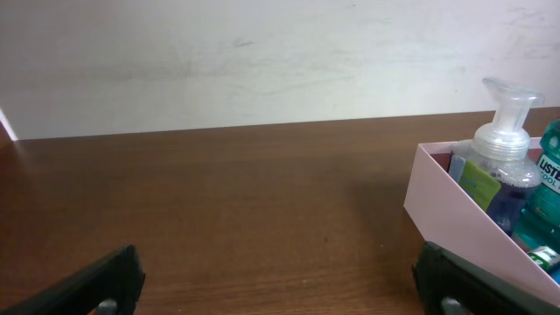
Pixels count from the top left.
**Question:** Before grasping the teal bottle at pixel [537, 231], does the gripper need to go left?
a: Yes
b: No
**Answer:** b

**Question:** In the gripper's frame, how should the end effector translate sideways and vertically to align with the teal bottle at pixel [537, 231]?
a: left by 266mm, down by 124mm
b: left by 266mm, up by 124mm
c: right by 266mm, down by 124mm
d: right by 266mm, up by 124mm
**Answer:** c

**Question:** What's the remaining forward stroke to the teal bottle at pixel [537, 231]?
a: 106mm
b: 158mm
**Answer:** b

